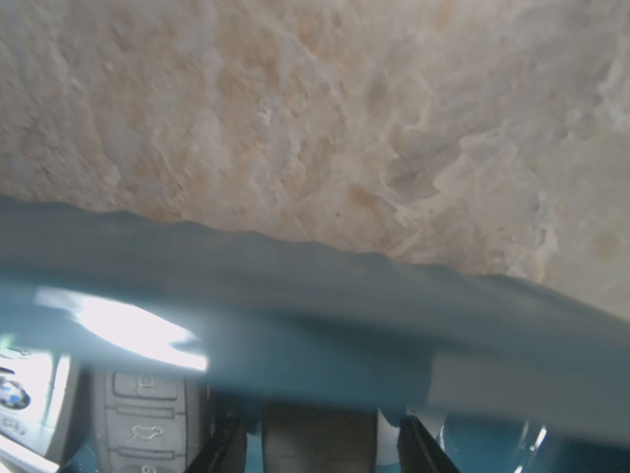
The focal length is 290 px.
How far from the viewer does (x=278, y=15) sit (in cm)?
7.5

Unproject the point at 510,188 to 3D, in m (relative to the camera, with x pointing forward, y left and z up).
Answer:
(0.080, -0.054, 0.012)

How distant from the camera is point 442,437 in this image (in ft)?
0.314

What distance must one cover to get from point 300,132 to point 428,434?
0.085 m

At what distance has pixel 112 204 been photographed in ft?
0.285

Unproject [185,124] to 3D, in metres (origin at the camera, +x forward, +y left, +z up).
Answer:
(0.082, 0.035, 0.028)

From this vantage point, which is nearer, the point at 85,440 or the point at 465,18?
the point at 465,18

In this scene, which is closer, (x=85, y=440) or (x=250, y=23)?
(x=250, y=23)

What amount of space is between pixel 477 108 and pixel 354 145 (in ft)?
0.108

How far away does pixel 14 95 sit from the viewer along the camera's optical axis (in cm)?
8.2

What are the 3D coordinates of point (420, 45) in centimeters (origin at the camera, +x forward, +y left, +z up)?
(7.5, -2.6, 4.4)

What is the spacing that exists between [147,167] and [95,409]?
2.50 inches

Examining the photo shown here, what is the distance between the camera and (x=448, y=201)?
0.269 feet

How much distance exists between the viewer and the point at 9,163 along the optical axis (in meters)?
0.086

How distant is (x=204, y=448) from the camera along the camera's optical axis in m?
0.074

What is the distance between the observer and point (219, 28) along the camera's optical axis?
0.077 meters

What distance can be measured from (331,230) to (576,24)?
0.245 ft

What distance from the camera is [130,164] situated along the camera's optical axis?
3.33 inches

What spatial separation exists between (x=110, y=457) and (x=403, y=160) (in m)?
0.112

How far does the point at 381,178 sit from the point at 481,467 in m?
0.100
